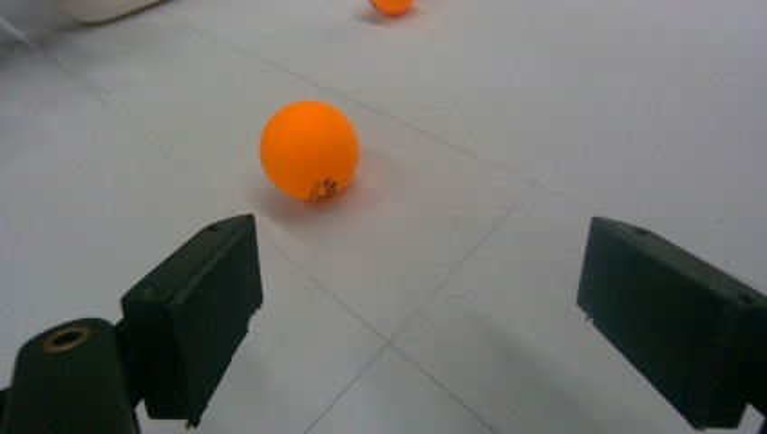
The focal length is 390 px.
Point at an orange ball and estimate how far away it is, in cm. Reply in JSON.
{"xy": [310, 147], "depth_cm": 14.6}
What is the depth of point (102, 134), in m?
0.221
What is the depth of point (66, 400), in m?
0.048
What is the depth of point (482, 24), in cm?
27.3
